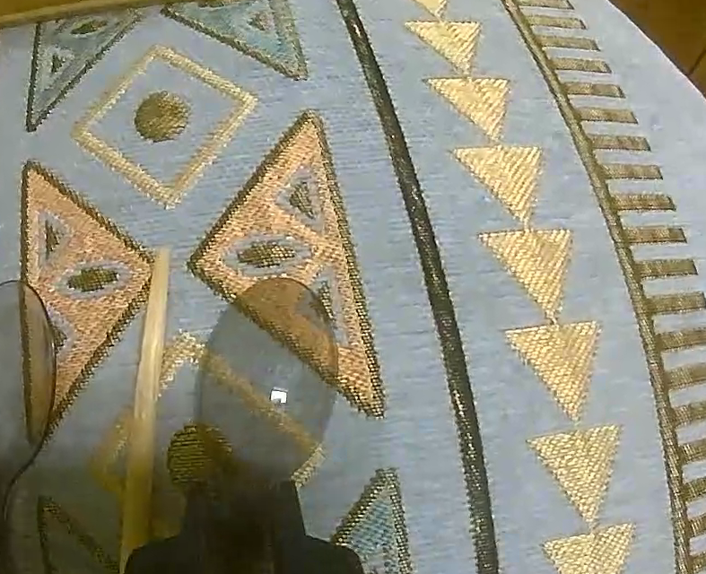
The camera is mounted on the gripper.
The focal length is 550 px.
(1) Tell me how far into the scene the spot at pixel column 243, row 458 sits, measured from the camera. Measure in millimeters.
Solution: 125
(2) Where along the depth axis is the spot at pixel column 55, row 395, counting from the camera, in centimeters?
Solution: 12.6
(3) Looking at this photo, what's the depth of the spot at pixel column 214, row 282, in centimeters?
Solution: 13.9
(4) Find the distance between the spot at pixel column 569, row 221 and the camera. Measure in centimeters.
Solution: 15.2
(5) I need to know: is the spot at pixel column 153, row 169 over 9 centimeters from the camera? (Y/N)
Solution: Y
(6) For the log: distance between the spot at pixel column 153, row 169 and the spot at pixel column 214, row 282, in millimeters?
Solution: 41
